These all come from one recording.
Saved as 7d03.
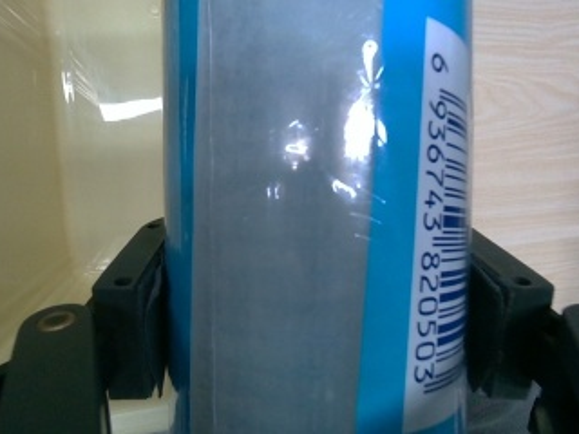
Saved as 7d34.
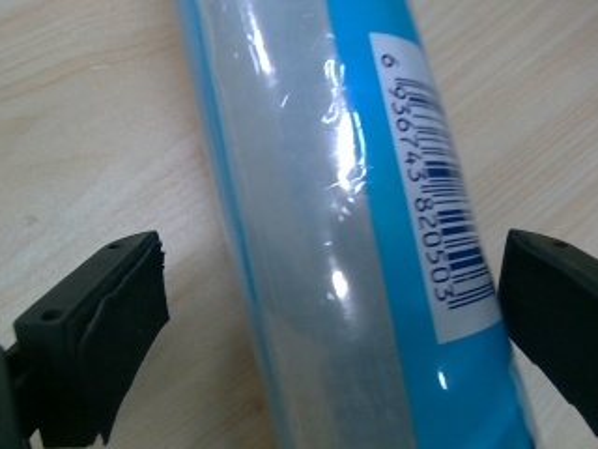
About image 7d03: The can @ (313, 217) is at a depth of 2.4 inches.
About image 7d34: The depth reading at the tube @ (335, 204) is 3.0 inches.
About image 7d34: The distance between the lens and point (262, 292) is 3.3 inches.
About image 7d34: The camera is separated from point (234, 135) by 3.3 inches.
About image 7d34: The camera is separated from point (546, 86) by 6.4 inches.
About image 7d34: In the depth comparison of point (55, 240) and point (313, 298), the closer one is point (313, 298).
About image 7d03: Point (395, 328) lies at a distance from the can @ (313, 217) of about 0.9 inches.
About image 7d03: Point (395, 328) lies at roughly 2.5 inches from the camera.
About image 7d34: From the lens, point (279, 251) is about 3.2 inches away.
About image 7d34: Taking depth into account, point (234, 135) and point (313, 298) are 1.5 inches apart.
